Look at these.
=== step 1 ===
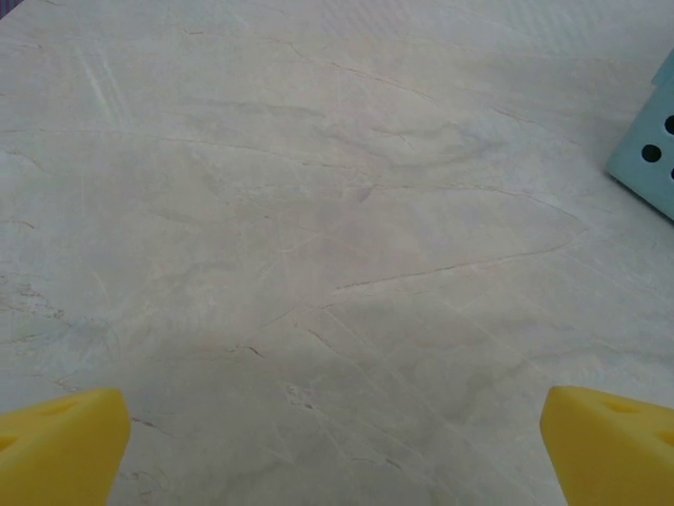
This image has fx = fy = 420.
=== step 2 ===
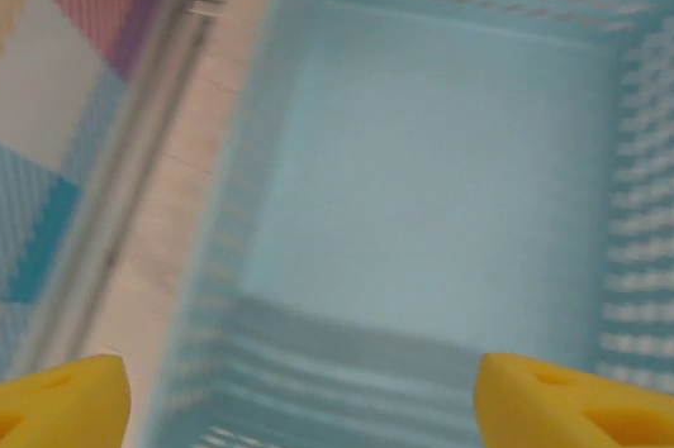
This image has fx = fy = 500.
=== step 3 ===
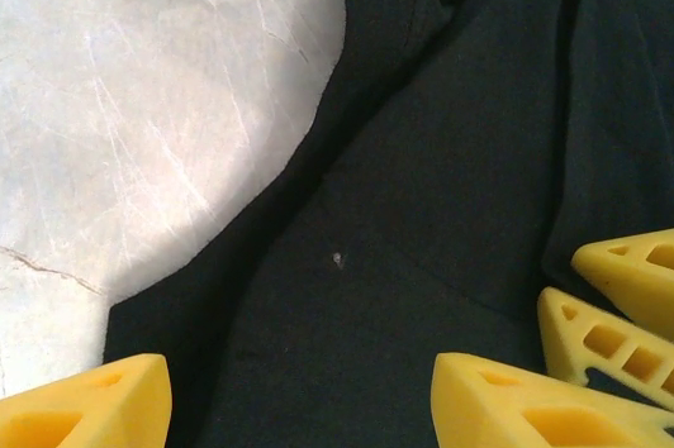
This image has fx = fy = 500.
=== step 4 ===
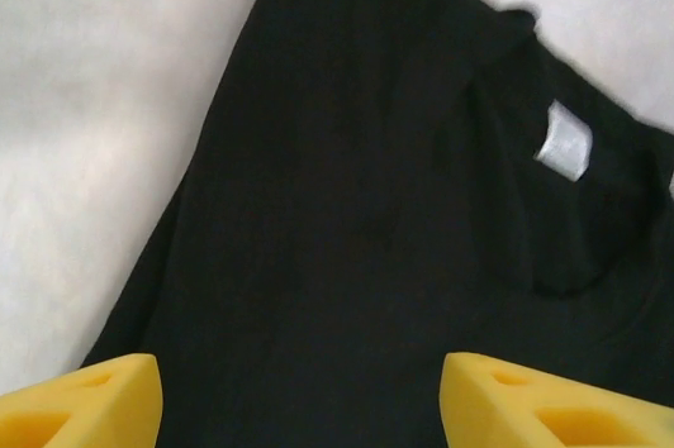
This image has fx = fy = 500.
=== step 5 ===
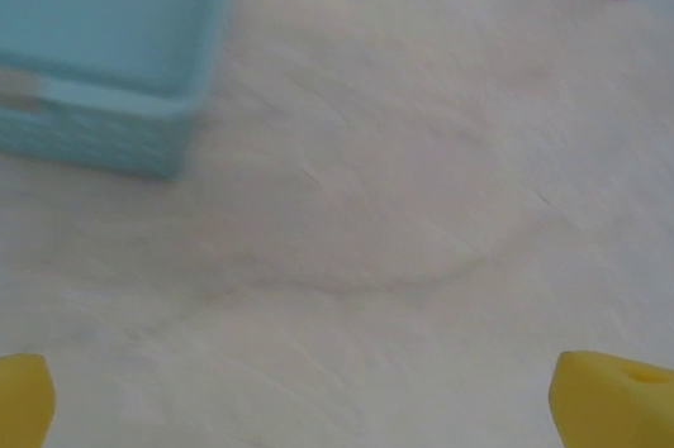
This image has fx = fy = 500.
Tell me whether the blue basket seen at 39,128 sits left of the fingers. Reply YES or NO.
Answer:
YES
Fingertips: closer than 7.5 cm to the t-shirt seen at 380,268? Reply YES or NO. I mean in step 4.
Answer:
NO
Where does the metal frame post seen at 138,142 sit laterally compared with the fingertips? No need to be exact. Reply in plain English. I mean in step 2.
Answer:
11 cm left to line up with the metal frame post seen at 138,142.
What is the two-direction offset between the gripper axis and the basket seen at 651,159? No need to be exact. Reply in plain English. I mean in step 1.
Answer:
14 cm right and 3 cm up.
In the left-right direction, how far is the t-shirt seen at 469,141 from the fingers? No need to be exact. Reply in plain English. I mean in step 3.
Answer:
That's 6 cm right.
